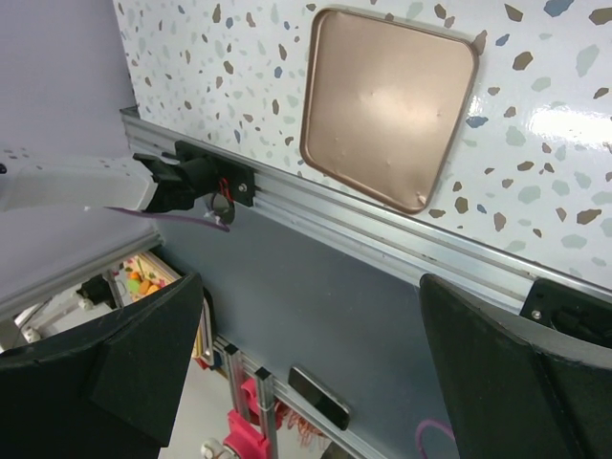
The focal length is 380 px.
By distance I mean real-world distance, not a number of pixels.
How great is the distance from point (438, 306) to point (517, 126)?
279mm

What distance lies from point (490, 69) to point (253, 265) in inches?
20.02

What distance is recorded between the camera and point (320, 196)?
0.523 metres

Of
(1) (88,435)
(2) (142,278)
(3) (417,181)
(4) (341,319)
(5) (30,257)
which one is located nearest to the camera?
(1) (88,435)

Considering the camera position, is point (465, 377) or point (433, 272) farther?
point (433, 272)

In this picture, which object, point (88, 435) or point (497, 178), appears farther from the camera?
point (497, 178)

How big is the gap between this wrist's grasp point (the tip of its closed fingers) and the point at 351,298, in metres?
0.433

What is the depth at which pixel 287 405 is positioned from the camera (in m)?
0.924

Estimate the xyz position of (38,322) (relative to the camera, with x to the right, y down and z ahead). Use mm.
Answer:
(-1037, 330, 1402)

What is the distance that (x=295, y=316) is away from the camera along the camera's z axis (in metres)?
0.694

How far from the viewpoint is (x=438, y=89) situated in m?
0.362

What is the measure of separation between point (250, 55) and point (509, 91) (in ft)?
1.077

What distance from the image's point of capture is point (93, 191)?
0.458 metres

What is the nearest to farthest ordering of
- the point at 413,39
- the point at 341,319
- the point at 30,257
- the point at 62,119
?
the point at 413,39
the point at 341,319
the point at 62,119
the point at 30,257

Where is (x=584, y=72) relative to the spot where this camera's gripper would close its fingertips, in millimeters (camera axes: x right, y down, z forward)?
(213, -145, 140)

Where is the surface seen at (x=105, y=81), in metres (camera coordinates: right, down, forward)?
(-0.410, -0.303, 0.733)

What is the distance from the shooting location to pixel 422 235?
447mm

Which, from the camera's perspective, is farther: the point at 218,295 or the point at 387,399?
the point at 218,295

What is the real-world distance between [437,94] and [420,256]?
0.190 meters

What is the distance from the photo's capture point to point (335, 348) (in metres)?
0.653

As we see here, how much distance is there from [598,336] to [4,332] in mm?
1333

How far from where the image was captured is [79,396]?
0.237ft

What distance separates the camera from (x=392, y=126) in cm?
41.0

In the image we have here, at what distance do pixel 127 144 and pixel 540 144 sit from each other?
79.0 centimetres

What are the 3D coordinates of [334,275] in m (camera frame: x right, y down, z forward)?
(0.031, 0.062, 0.575)

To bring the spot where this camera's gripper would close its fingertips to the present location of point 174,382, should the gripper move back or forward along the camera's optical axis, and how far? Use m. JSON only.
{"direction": "back", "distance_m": 0.030}

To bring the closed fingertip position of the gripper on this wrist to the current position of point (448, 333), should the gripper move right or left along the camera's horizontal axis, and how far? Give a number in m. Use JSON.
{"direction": "right", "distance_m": 0.044}
